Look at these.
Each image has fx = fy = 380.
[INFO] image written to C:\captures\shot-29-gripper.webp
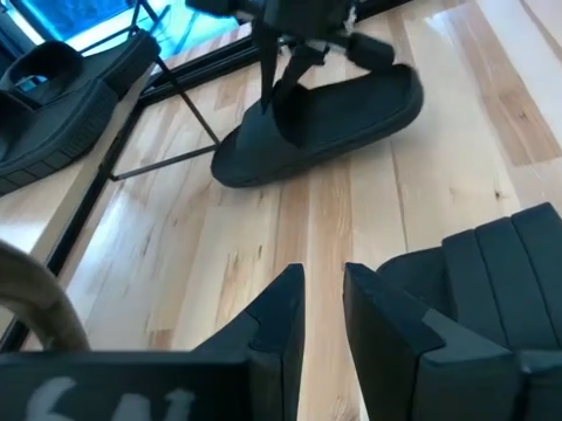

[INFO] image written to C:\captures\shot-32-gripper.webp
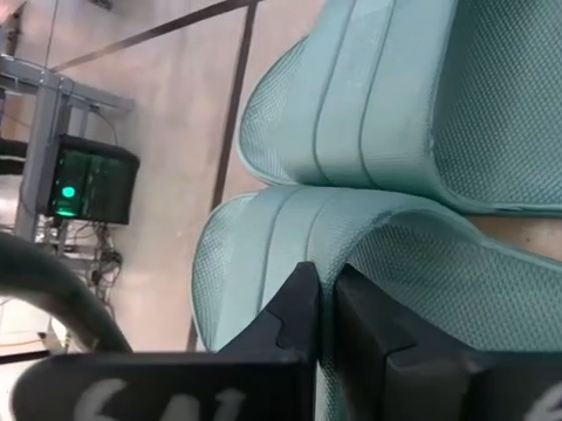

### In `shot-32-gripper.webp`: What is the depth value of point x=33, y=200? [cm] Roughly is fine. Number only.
235

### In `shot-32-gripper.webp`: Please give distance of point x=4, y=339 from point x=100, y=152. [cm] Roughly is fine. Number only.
173

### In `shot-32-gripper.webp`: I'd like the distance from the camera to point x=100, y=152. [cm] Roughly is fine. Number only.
243

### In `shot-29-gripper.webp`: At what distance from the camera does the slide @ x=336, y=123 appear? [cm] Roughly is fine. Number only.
36

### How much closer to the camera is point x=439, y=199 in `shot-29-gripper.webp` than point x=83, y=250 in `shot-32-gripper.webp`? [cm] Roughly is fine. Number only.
252

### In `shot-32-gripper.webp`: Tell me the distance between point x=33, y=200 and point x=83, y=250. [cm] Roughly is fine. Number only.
61

